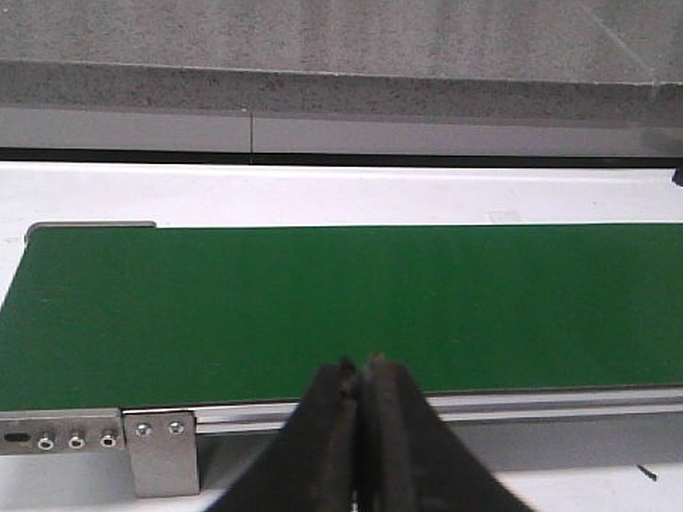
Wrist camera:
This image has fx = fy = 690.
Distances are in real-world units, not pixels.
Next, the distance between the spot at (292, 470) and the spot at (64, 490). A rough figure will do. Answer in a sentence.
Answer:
It comes to 348 mm.
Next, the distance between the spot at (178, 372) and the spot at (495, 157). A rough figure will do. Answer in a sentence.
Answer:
It comes to 433 mm.
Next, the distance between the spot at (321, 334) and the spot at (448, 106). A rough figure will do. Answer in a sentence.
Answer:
It comes to 322 mm.
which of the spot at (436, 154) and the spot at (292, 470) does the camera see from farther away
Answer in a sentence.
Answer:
The spot at (436, 154) is further away.
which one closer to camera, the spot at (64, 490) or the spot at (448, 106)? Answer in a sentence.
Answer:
The spot at (64, 490) is closest.
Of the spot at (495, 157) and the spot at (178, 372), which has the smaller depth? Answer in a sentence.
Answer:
The spot at (178, 372) is nearer.
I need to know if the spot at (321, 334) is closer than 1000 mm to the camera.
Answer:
yes
